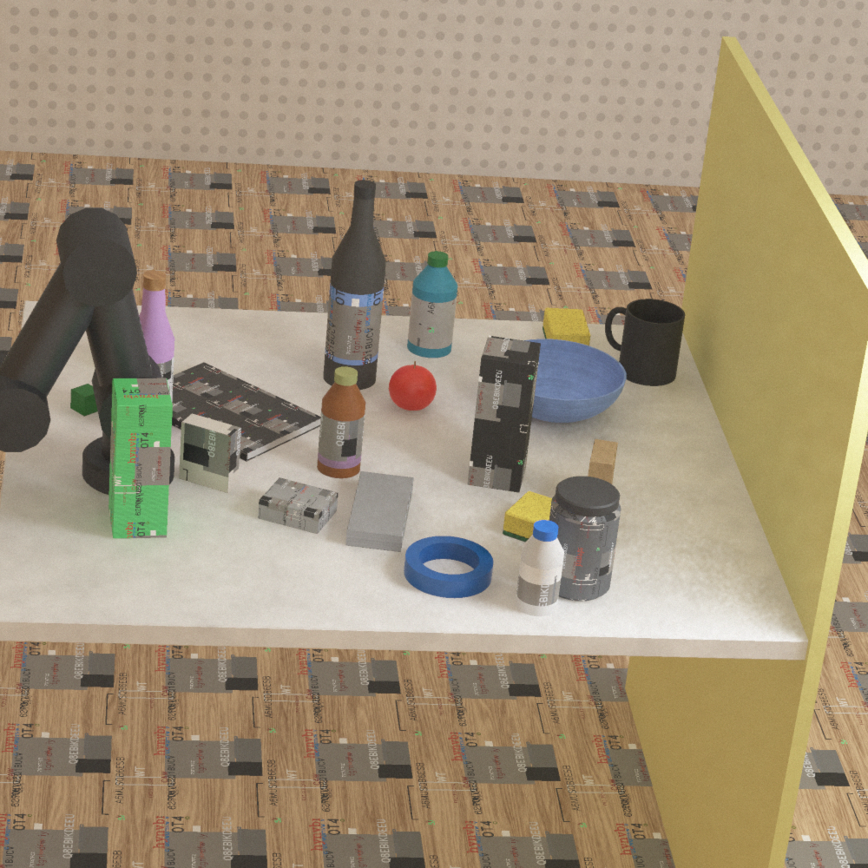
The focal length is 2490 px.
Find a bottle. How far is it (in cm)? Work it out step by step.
Position in the image: (432, 309)
Endpoints: (428, 356), (438, 251)
Span in pixels = sqrt((438 - 428)^2 + (356 - 251)^2) = 105 px
Real span ≈ 15.8 cm
Distance = focal length * real span / span in pixels = 2490 * 15.8 / 105 = 374.7 cm
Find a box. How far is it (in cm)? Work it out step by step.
Position in the image: (379, 511)
Endpoints: (353, 506), (407, 516)
Span in pixels = sqrt((407 - 353)^2 + (516 - 506)^2) = 55 px
Real span ≈ 7.2 cm
Distance = focal length * real span / span in pixels = 2490 * 7.2 / 55 = 326.0 cm
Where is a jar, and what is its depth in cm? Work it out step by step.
Position in the image: (586, 535)
Endpoints: (574, 599), (589, 476)
Span in pixels = sqrt((589 - 574)^2 + (599 - 476)^2) = 124 px
Real span ≈ 15.3 cm
Distance = focal length * real span / span in pixels = 2490 * 15.3 / 124 = 307.2 cm
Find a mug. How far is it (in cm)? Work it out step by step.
Position in the image: (648, 340)
Endpoints: (635, 383), (648, 299)
Span in pixels = sqrt((648 - 635)^2 + (383 - 299)^2) = 85 px
Real span ≈ 13.0 cm
Distance = focal length * real span / span in pixels = 2490 * 13.0 / 85 = 380.8 cm
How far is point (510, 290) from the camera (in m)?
5.522
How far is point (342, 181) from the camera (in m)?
5.992
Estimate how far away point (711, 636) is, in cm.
304.1
